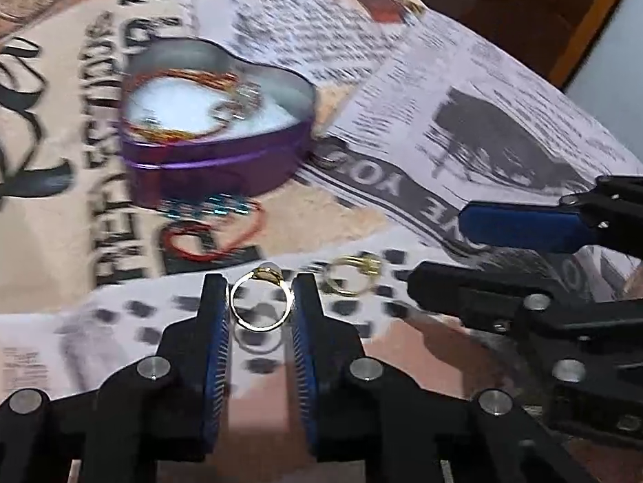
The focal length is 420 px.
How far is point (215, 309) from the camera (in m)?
0.101
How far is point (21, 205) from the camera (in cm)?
18.4
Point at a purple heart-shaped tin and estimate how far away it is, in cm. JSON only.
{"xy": [217, 151], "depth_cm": 17.0}
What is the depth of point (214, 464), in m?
0.103
